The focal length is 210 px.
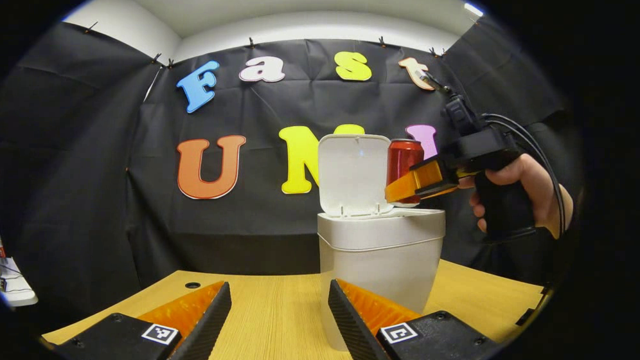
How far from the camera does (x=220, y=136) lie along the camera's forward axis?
71.9 centimetres

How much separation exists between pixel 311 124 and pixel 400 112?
41.0 cm

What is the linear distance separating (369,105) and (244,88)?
542 millimetres

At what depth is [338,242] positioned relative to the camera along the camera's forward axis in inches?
9.44

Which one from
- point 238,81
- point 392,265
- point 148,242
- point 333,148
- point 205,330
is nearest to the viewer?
point 205,330

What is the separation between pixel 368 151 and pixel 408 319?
38.6 centimetres

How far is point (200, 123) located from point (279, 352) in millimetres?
894

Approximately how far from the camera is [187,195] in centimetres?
64.3

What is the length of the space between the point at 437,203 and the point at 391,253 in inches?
26.07

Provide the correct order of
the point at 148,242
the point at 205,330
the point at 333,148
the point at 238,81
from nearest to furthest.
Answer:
the point at 205,330
the point at 333,148
the point at 148,242
the point at 238,81

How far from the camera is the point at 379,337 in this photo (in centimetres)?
6.4

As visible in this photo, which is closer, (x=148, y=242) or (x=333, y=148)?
(x=333, y=148)

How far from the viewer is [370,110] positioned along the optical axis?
815 millimetres

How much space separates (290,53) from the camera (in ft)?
2.731

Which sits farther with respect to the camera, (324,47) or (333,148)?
(324,47)

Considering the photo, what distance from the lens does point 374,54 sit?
880 millimetres

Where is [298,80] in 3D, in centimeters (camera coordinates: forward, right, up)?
(80.6, -7.4, 50.2)

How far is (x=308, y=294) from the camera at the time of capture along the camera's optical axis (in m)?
0.470

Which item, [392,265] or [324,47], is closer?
[392,265]

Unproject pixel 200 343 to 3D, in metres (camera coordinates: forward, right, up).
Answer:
(0.055, -0.053, -0.089)

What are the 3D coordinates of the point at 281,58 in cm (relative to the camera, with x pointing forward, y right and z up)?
(82.1, -15.0, 67.1)

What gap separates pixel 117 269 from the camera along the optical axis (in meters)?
0.403

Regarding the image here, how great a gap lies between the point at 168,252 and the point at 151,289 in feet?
0.850
